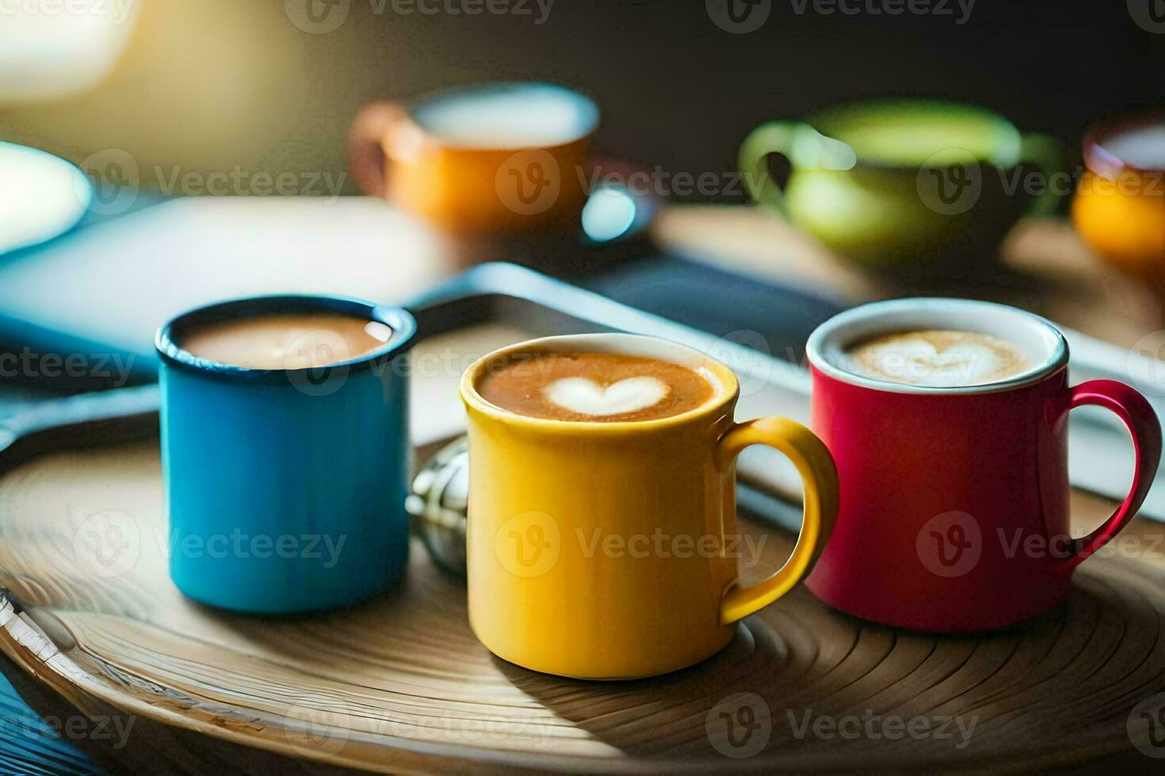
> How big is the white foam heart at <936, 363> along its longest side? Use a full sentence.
Measured along its longest side, the white foam heart at <936, 363> is about 0.044 m.
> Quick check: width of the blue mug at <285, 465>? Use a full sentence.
To grasp the blue mug at <285, 465>, the gripper must open about 0.079 m.
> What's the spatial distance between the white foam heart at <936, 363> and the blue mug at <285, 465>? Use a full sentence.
The distance from the white foam heart at <936, 363> to the blue mug at <285, 465> is 0.211 m.
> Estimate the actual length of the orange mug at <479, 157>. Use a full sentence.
In the real world, the longest dimension of the orange mug at <479, 157> is about 0.118 m.
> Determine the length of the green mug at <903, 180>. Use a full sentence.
The longest measurement of the green mug at <903, 180> is around 0.140 m.
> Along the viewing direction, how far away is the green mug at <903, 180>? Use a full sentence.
The range from the camera to the green mug at <903, 180> is 0.862 m.
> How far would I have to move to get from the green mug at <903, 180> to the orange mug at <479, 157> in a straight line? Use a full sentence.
From the green mug at <903, 180> to the orange mug at <479, 157> it is 0.212 m.
